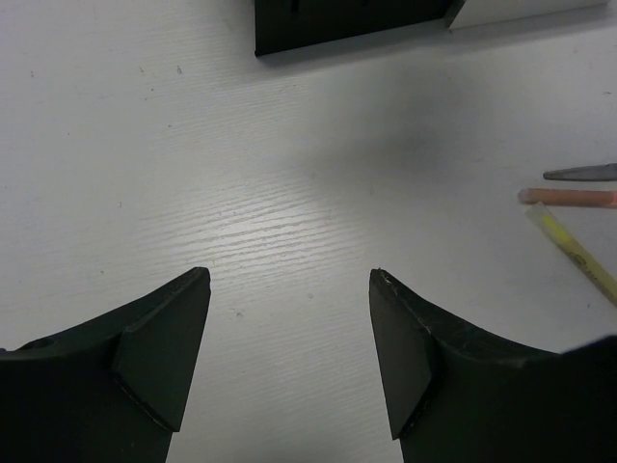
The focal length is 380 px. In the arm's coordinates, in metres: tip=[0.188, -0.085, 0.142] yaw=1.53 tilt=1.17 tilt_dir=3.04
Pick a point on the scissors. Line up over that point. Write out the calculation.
Scissors: pixel (604, 173)
Spot straight below the gripper: (270, 308)
Offset right in the image ≈ 0.293 m
Offset up in the image ≈ 0.122 m
Image right, in the arm's axes = (cos(yaw), sin(yaw)) = (cos(1.53), sin(1.53)) = (0.041, 0.999)
Image up, in the arm's axes = (-sin(yaw), cos(yaw)) = (-0.999, 0.041)
Move = offset right × image right + offset up × image up = 0.293 × (0.041, 0.999) + 0.122 × (-0.999, 0.041) = (-0.110, 0.298) m
Goal = tip + move = (0.188, -0.085) + (-0.110, 0.298) = (0.078, 0.213) m
Distance to move = √((-0.110)² + 0.298²) = 0.318 m
Lined up already (within 0.02 m)? 0.318 ≥ 0.02, so no
